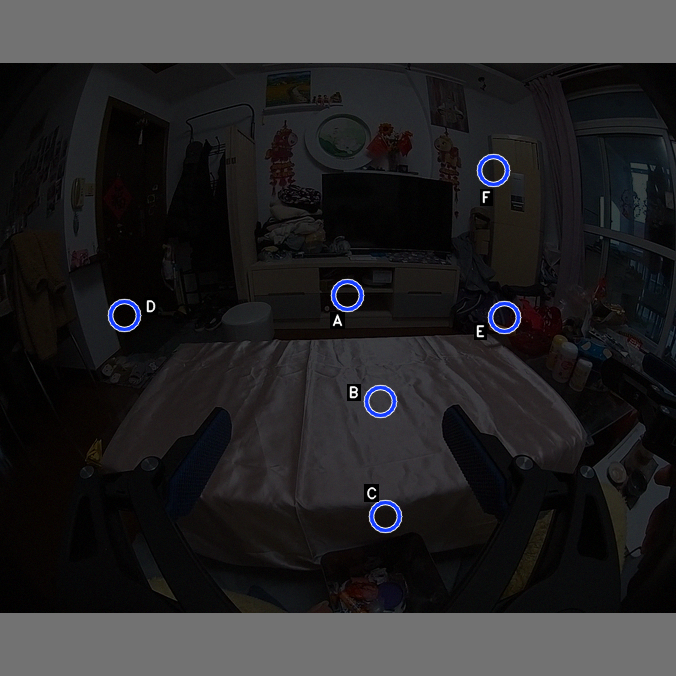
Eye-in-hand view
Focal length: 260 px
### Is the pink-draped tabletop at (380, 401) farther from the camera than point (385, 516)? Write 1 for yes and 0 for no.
1

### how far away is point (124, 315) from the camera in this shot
1.64 metres

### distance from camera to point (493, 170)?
1.53 metres

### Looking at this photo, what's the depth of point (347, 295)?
1.91 metres

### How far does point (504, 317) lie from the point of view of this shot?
1.62 metres

